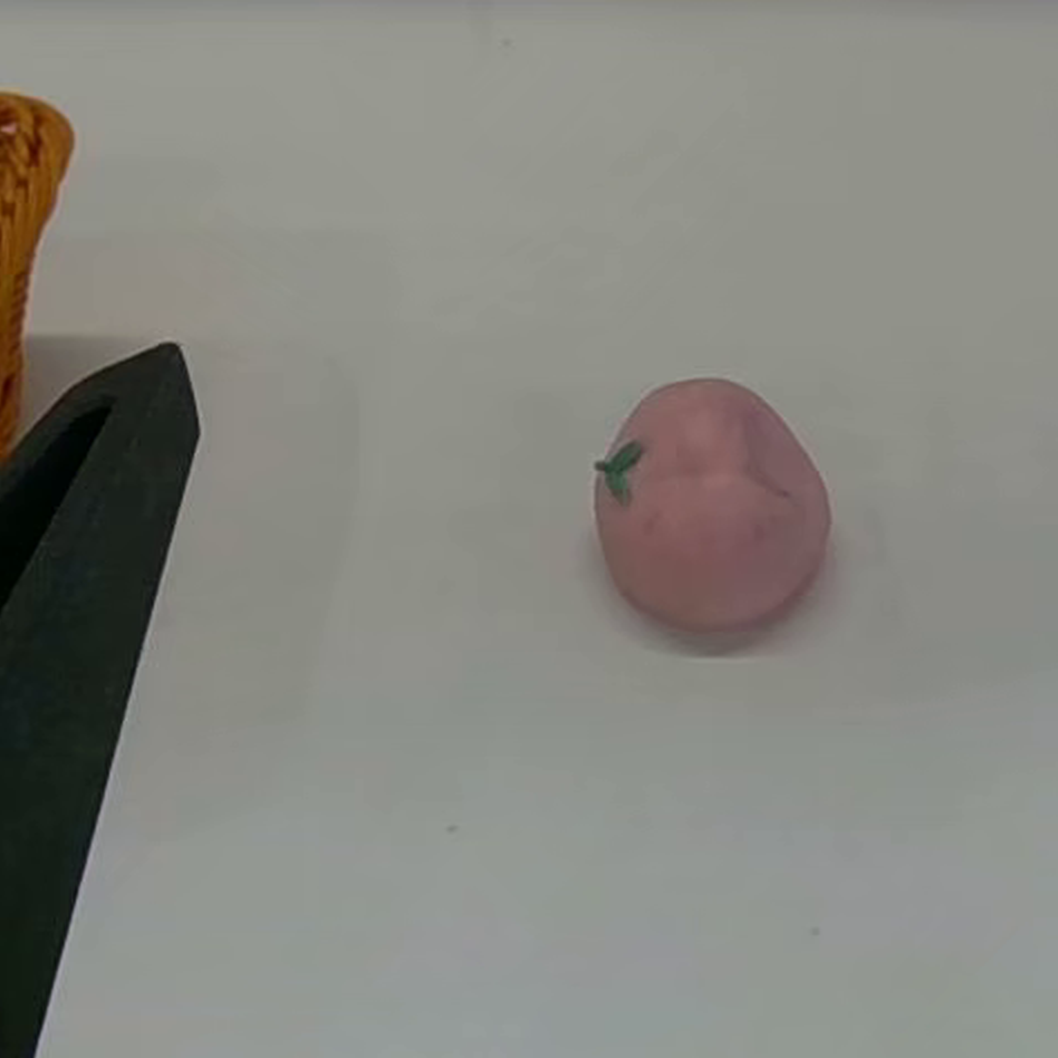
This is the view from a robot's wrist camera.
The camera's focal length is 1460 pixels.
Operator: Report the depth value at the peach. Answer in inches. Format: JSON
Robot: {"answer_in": 17.4}
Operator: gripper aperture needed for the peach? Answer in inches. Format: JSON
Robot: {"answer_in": 2.9}
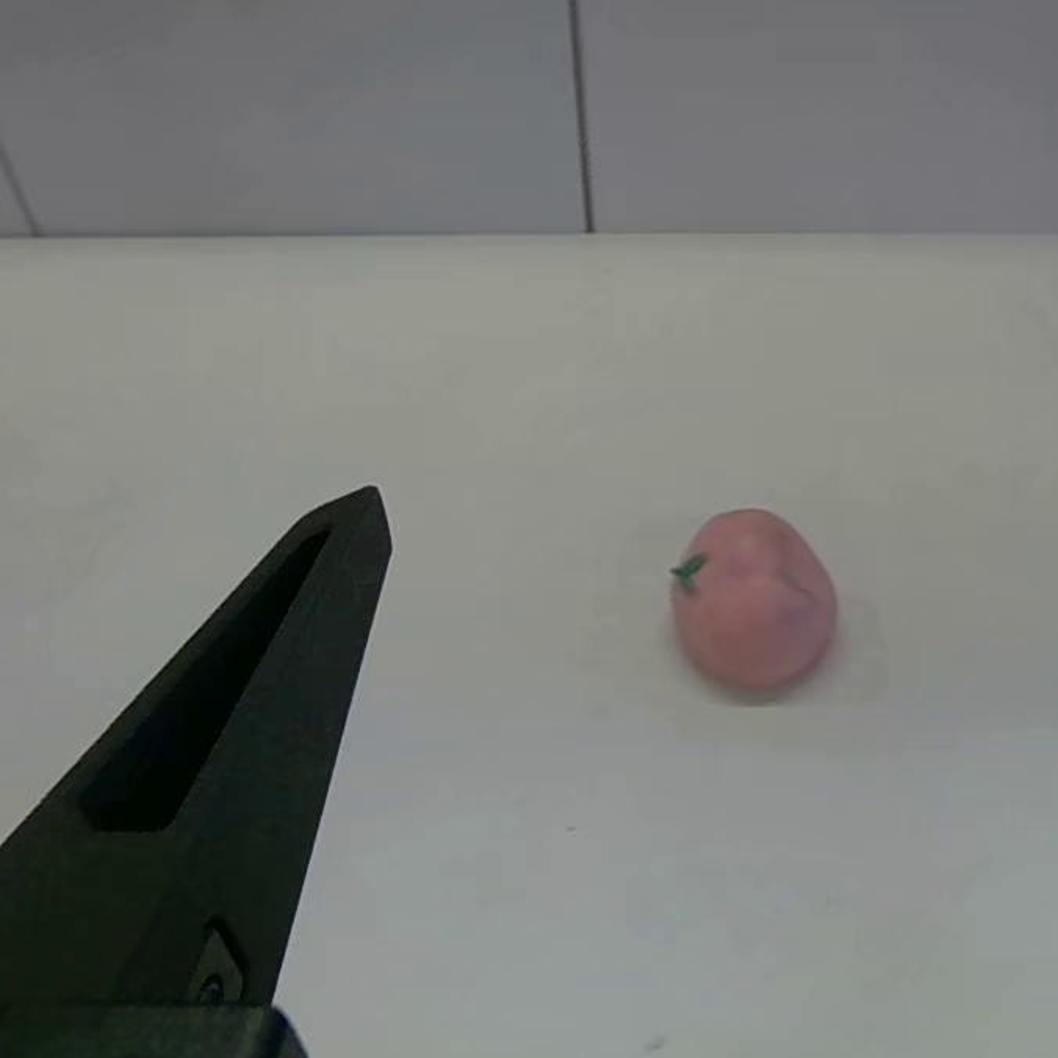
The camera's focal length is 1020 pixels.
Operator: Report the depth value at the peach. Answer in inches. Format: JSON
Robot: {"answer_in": 17.3}
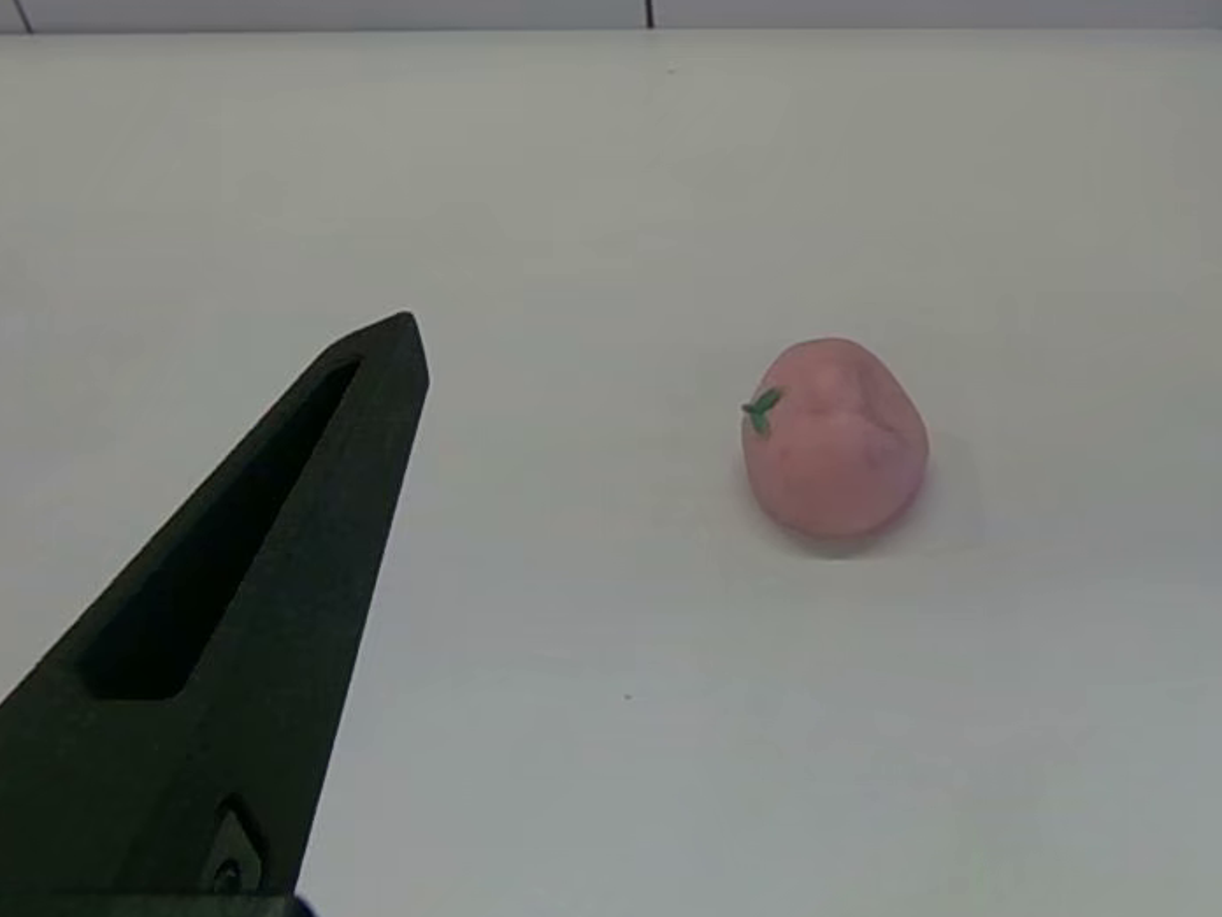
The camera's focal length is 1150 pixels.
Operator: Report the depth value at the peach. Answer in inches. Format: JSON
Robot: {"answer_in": 17.3}
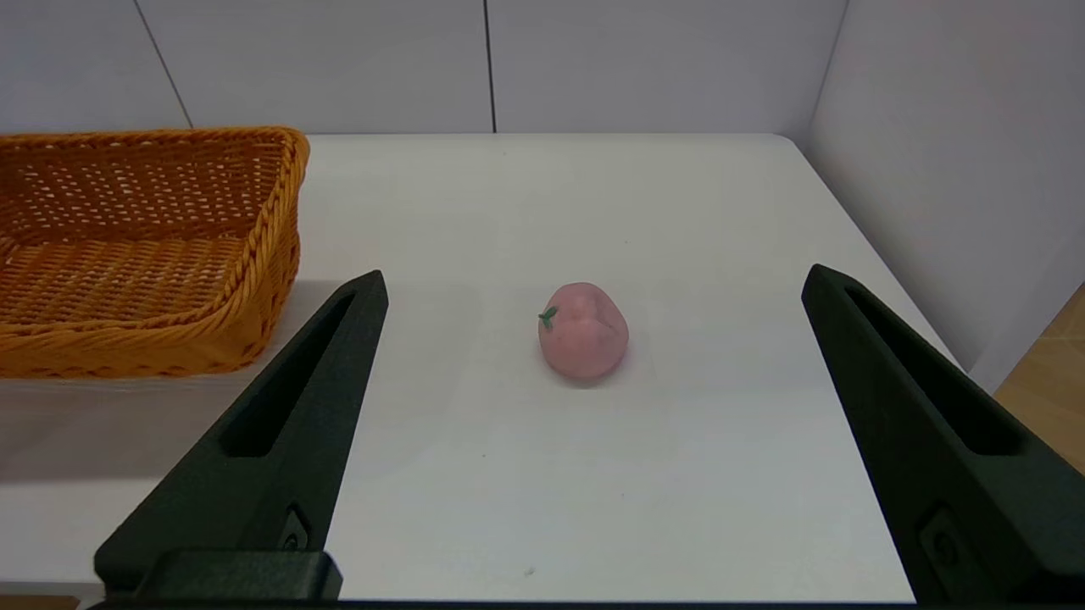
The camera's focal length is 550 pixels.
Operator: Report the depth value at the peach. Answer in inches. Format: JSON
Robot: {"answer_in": 17.3}
